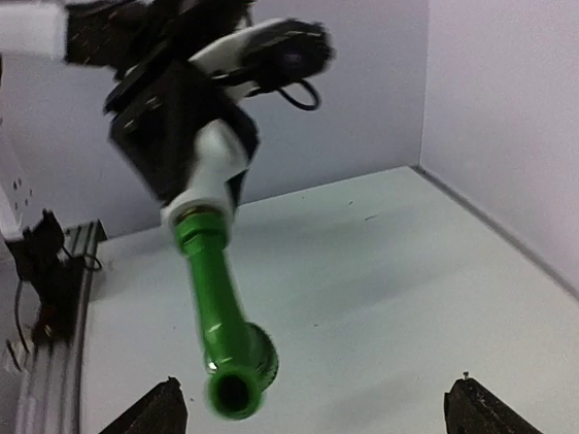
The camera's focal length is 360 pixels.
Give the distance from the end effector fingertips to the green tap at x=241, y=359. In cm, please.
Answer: 4.9 centimetres
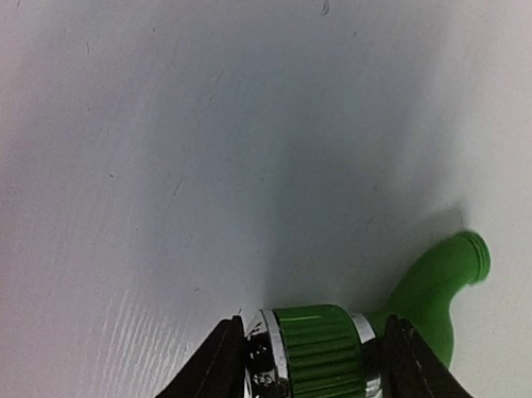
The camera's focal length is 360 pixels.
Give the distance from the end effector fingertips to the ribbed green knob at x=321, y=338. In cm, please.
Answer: 1.1 centimetres
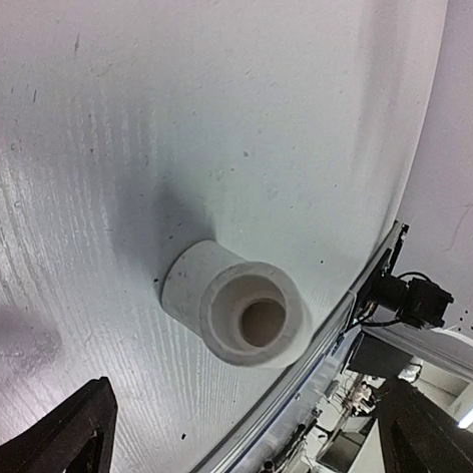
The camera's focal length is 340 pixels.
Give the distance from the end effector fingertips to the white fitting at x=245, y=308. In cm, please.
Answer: 3.2 centimetres
